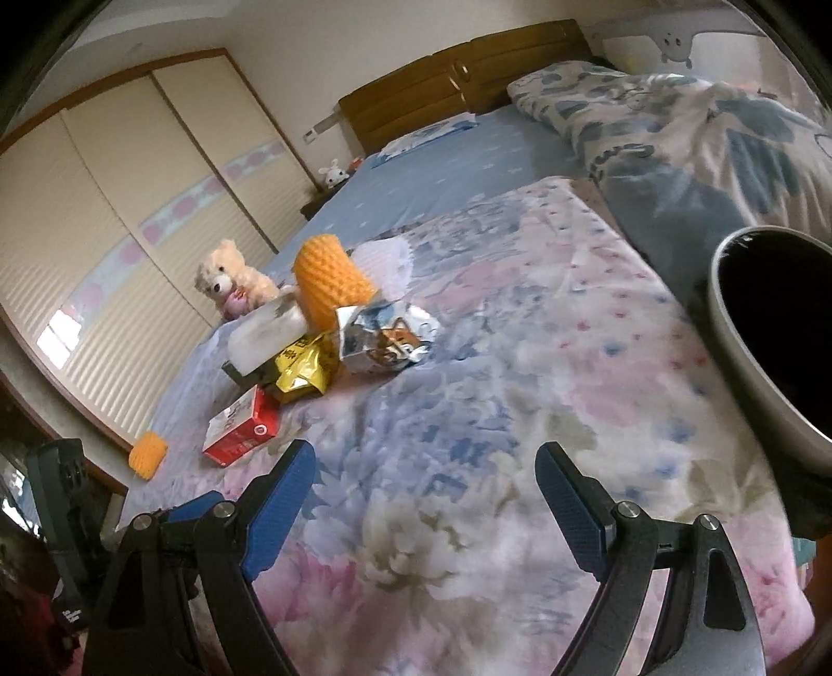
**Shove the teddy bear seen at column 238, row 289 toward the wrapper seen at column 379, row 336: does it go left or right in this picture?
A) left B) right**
B

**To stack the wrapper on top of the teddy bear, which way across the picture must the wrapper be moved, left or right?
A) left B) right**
A

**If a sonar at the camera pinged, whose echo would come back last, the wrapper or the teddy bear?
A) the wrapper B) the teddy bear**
B

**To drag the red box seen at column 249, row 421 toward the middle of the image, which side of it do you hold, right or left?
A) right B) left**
A

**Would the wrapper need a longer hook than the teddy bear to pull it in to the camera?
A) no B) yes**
A

